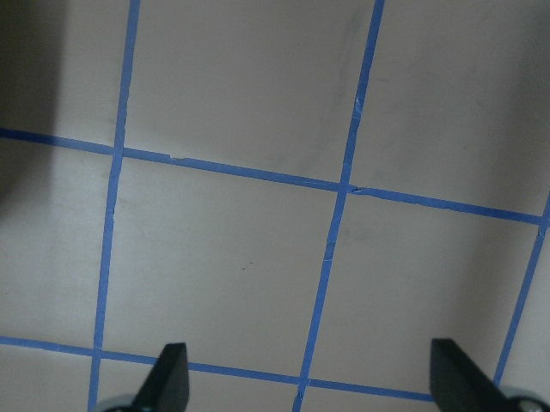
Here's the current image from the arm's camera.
Query: Please report the distance between the lens and the surface at (303, 96).
Result: 42.8 centimeters
Query: What's the distance between the surface at (522, 104) and the surface at (363, 269)?
Result: 25.6 centimeters
Query: i need the depth for the surface at (452, 47)
Result: 42.5 centimeters
